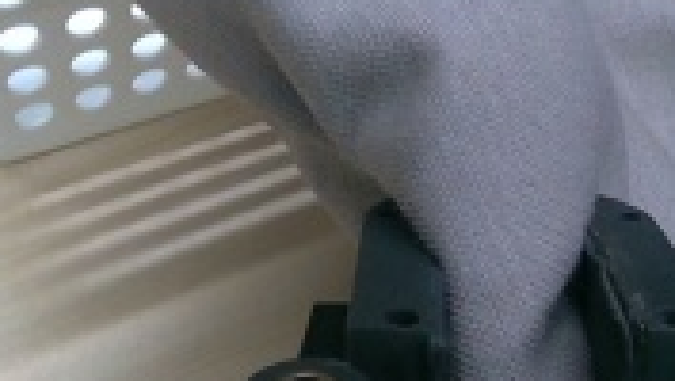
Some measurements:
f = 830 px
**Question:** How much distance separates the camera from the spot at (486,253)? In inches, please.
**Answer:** It's roughly 3.6 inches from the lens.

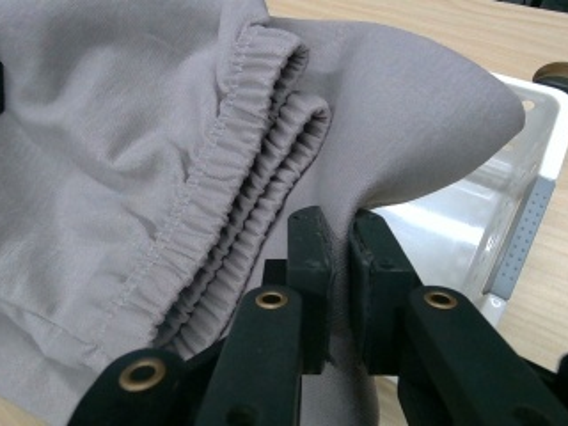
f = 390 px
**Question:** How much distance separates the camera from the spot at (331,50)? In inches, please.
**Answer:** It's roughly 5.7 inches from the lens.

